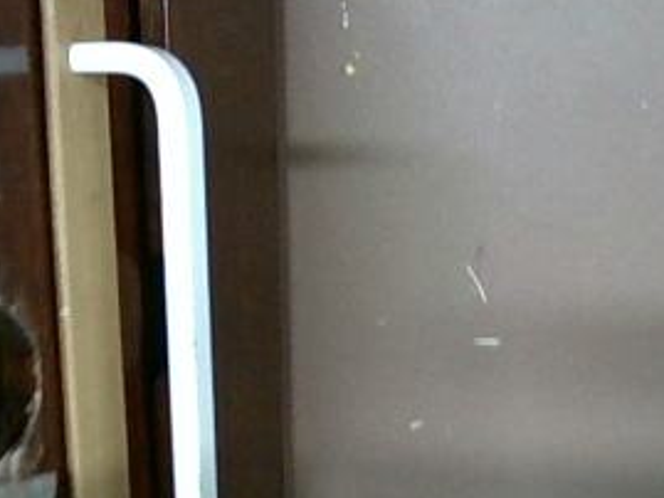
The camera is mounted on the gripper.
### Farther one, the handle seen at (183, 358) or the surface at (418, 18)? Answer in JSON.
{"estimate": "surface at (418, 18)"}

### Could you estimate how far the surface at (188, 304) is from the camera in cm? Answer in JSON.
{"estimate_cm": 24.4}

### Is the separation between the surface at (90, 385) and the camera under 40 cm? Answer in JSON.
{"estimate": true}

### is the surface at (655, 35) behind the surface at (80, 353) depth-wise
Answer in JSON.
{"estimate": true}

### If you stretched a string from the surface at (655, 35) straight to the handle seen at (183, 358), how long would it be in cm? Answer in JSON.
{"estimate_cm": 21.9}

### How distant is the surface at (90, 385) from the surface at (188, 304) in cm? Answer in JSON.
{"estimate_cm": 3.5}

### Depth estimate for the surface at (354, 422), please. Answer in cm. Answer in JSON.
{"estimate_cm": 40.9}

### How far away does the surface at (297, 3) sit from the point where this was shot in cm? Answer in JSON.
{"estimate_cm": 38.5}

